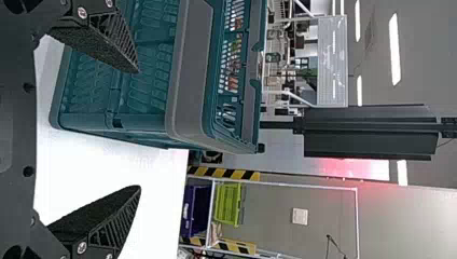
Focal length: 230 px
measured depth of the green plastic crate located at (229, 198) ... 74.4 in
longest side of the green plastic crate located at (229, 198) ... 11.5 in
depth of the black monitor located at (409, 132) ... 51.3 in
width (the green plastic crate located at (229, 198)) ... 7.9 in
